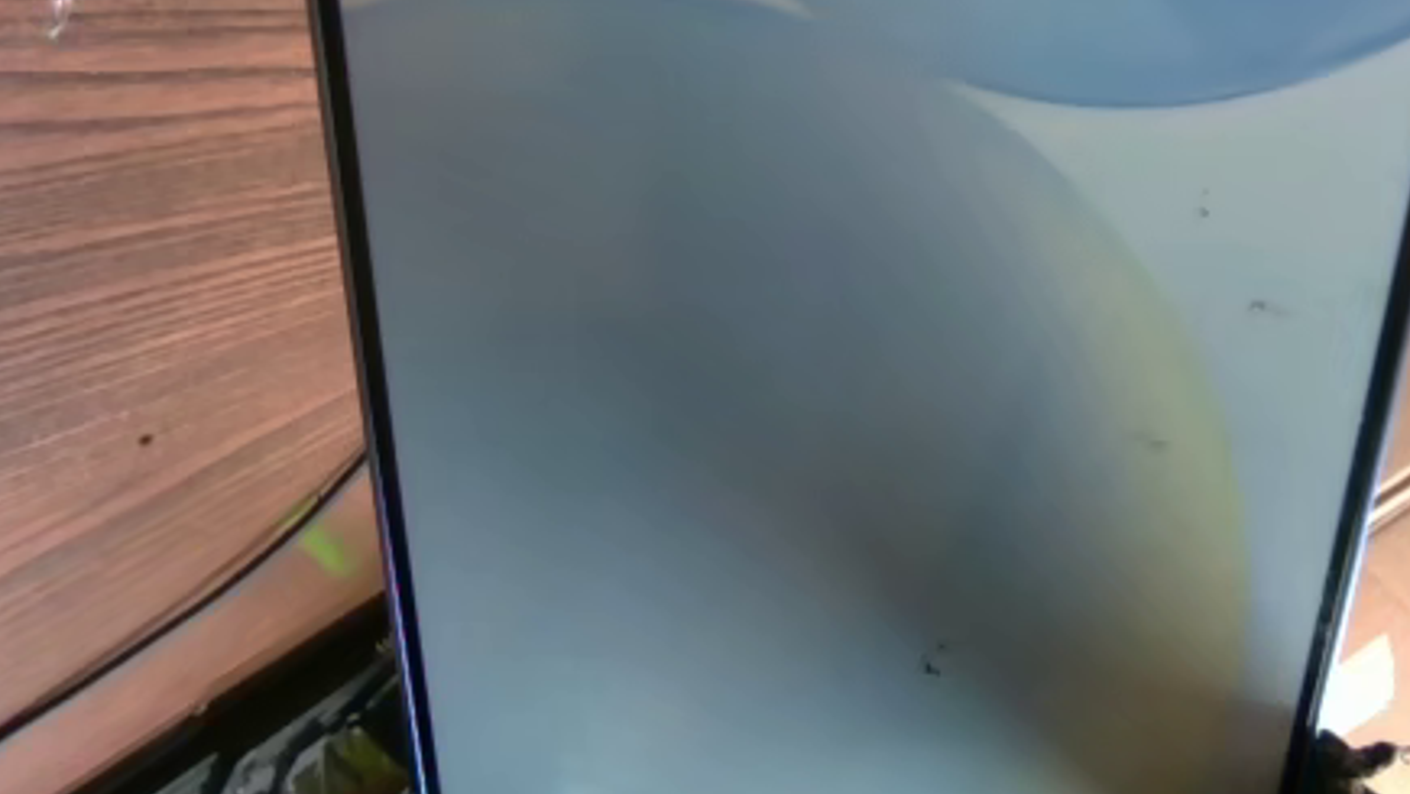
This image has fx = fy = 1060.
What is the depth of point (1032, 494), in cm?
7.7
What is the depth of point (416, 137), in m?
0.068
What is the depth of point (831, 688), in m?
0.083
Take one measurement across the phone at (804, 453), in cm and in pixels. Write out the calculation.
Real size: about 7.3 cm
Endpoints: (374, 453), (1379, 453)
Size in the image = 1379 - 374 = 1005 px
